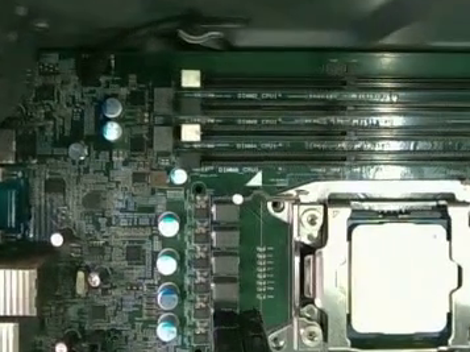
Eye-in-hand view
> Estimate the camera's range to the chip.
20.5 centimeters.
> Estimate the distance that separates the green board at [108, 227] and the chip at [402, 276].
11.9 centimeters.
> Ignore everything else; how wide is the chip?
4.4 centimeters.
